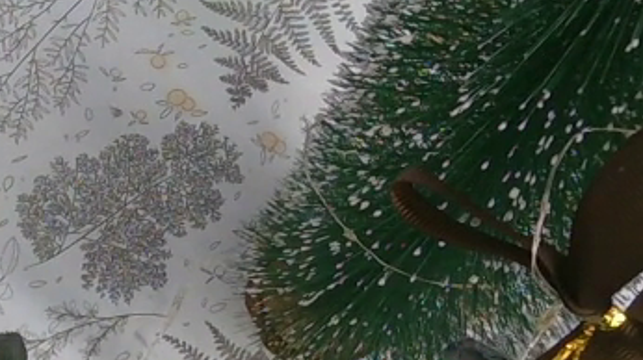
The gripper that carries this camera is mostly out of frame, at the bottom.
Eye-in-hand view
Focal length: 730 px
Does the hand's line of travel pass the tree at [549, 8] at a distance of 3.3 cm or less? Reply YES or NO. NO
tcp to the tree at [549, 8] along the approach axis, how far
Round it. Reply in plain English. Looks like 3 cm.
